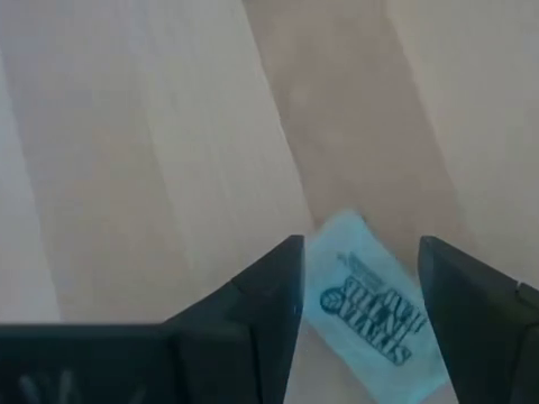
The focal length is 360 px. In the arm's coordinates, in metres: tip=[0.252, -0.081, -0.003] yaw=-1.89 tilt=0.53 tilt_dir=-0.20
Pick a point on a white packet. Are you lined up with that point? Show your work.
White packet: at (370, 296)
Going straight down, the gripper lands at: (359, 262)
Gap right in the picture: about 0.003 m
Gap up in the picture: about -0.011 m
Picture right, in the arm's axes = (cos(yaw), sin(yaw)) = (cos(-1.89), sin(-1.89)) = (-0.314, -0.949)
Picture up, in the arm's axes = (-sin(yaw), cos(yaw)) = (0.949, -0.314)
Move = gap right * picture right + gap up * picture up = 0.003 * (-0.314, -0.949) + (-0.011) * (0.949, -0.314) = (-0.011, 0.001) m
Target = tip + move = (0.252, -0.081) + (-0.011, 0.001) = (0.241, -0.080) m
Length of the move = sqrt((-0.011)^2 + 0.001^2) = 0.011 m
Lined up (within 0.02 m)? 0.011 < 0.02, so yes
